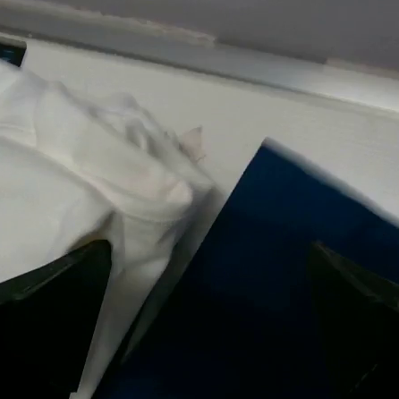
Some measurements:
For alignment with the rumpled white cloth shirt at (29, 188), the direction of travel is left.
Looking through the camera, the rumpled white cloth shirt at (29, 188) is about 16.3 centimetres away.
